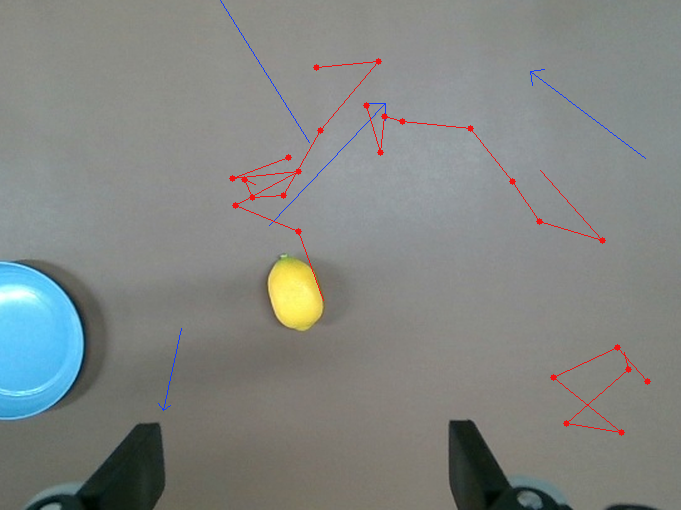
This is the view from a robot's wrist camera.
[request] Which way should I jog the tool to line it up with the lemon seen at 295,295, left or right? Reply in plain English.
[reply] Left.
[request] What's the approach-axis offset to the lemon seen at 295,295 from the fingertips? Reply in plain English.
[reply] Approx. 38.9 cm.
